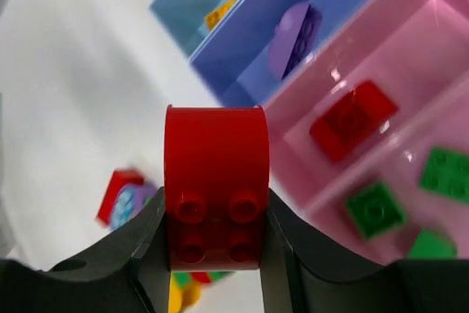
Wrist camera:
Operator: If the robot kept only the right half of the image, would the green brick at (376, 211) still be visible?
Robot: Yes
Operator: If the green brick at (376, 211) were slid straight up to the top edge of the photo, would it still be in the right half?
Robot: Yes
